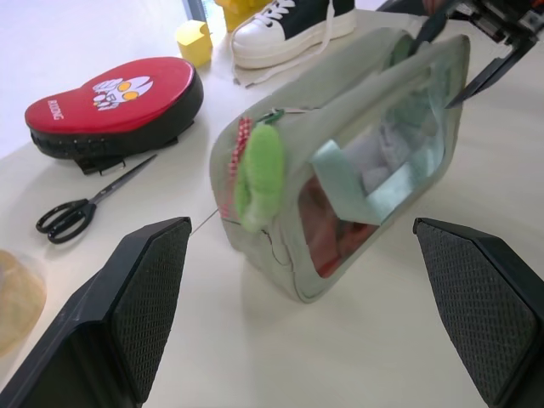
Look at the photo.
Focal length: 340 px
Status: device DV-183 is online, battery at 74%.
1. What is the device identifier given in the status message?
The device identifier is DV-183.
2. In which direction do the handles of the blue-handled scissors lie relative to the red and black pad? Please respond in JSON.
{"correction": "The handles of the scissors are black, not blue.", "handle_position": "below the red and black pad in the image"}
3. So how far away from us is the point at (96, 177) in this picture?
46cm
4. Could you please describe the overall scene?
A pale work surface holds a soft bag with transparent windows and a fuzzy green ornament attached to one end. A red and black pad, a pair of scissors and a black and white canvas shoe are placed around it. Dark gripper fingers extend in from the lower corners, and another dark mechanical gripper is visible at the upper right.
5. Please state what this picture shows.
The picture shows a grey-green bag with clear side panels between gripper fingers on a white surface, with scissors, a red and black pad and a sneaker nearby.
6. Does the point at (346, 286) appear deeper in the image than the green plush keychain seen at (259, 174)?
Yes
